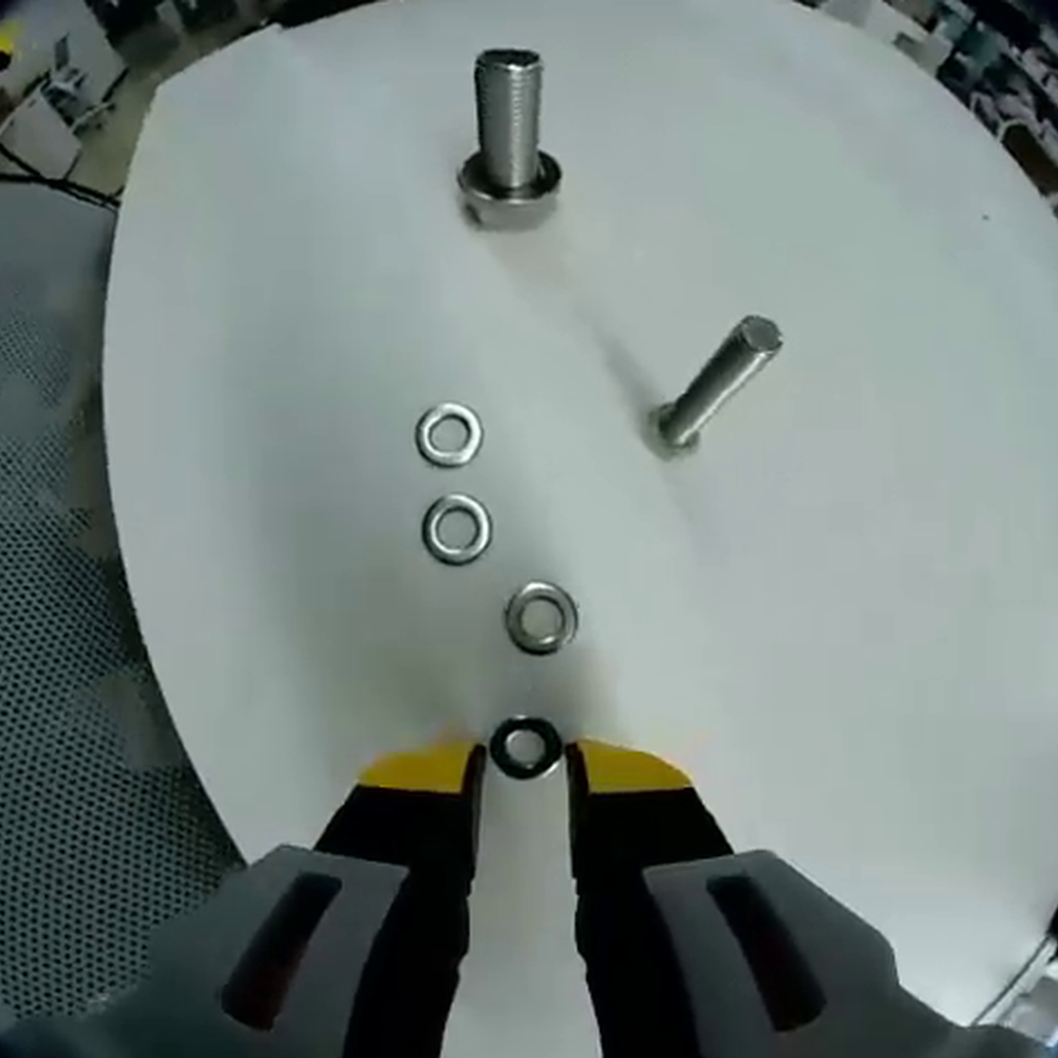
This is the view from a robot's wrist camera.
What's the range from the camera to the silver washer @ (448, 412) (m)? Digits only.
0.135
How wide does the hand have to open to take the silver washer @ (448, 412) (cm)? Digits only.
1.9
